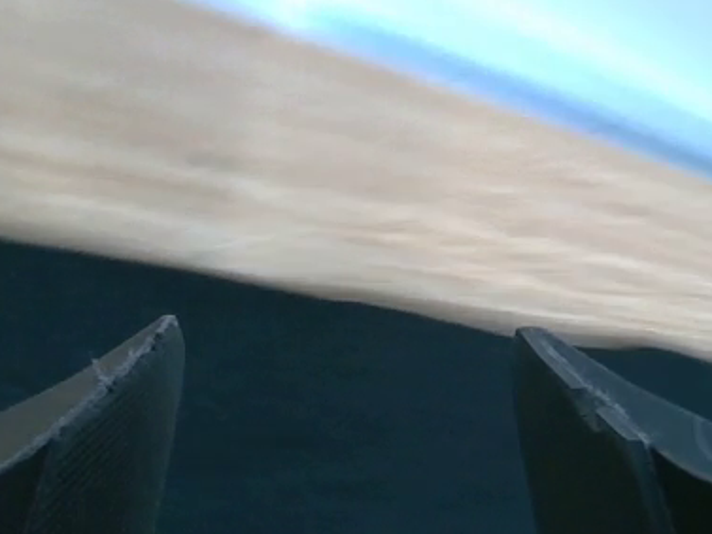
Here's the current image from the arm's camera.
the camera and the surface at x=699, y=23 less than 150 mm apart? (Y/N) N
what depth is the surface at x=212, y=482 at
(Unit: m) 0.269 m
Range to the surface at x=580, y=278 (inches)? 14.3 in
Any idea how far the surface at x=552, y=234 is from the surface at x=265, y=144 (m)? 0.153 m
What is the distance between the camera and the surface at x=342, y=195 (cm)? 28.7 cm
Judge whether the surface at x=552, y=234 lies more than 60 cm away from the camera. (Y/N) N
